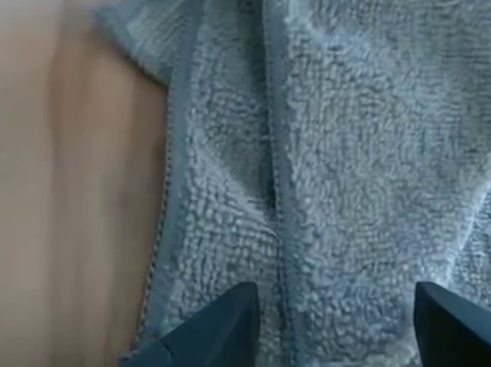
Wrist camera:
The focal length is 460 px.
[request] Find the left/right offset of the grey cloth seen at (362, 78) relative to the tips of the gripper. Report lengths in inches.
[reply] right: 0.3
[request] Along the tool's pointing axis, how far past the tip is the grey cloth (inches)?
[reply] 1.4
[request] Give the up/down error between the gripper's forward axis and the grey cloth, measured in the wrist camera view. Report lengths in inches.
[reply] up: 1.9
